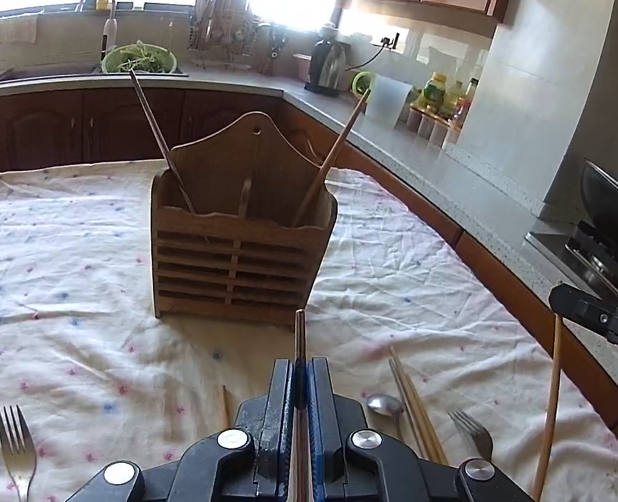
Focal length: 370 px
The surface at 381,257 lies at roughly 20.2 in from the camera.
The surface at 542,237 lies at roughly 24.6 in from the camera.
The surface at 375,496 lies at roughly 2.4 in from the camera.
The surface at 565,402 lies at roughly 13.6 in from the camera.
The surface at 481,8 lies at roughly 30.8 in from the camera.
